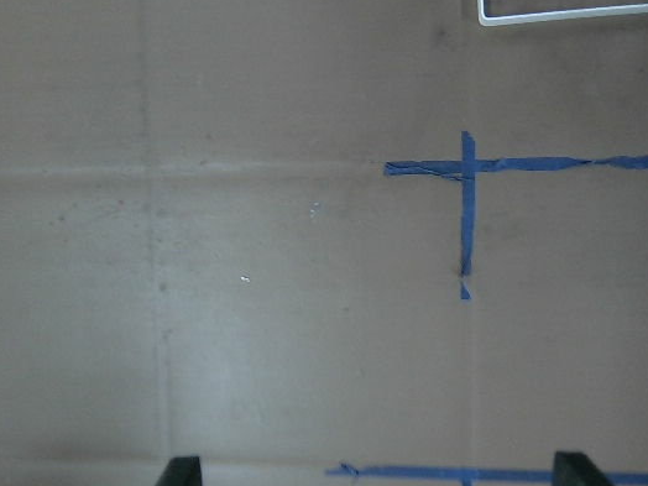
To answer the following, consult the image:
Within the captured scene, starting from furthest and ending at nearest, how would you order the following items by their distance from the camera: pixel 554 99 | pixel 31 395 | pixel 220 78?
pixel 31 395, pixel 220 78, pixel 554 99

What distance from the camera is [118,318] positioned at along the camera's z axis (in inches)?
18.82

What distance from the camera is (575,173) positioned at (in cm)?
42.8

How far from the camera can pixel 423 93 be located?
1.437 feet

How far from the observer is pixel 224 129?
1.502 feet

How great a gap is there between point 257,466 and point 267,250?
0.590 feet

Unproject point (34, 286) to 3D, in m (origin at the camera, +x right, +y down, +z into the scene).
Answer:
(-0.243, 0.036, 0.485)

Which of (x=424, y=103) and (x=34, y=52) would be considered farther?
(x=34, y=52)

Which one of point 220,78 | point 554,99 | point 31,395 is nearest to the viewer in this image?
point 554,99

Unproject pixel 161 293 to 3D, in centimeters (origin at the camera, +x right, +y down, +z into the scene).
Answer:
(-13.3, 4.2, 47.2)

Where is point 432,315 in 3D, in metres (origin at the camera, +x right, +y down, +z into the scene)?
(0.085, 0.057, 0.447)

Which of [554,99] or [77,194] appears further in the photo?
[77,194]

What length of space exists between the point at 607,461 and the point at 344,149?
0.32 metres

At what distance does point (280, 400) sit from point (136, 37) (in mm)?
311

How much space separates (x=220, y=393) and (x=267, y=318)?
0.07 meters

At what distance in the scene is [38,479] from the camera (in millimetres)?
496

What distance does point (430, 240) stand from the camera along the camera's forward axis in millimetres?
444

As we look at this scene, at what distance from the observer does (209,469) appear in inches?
18.76

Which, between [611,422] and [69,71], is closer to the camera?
[611,422]

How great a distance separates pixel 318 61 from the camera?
1.463 ft

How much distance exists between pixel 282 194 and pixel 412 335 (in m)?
0.15

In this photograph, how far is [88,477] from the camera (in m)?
0.49

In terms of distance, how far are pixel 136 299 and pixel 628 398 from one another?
39.6 centimetres
